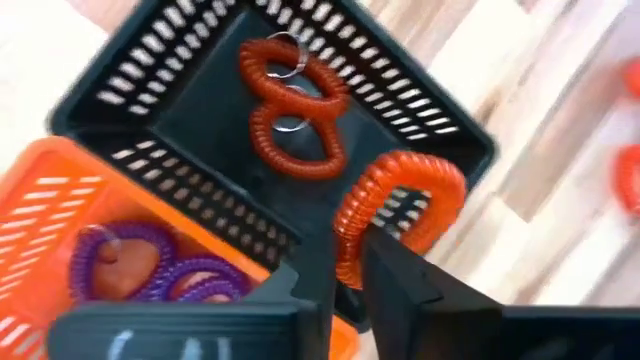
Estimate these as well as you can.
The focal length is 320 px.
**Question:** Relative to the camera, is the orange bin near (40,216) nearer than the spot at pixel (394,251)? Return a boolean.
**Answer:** false

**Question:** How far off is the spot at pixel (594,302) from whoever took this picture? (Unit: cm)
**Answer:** about 30 cm

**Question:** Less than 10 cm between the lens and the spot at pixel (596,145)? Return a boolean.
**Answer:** false

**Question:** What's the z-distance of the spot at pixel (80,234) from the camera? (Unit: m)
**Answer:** about 0.17 m

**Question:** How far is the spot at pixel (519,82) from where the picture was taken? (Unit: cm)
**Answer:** about 25 cm

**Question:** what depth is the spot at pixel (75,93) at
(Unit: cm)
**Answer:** about 12 cm

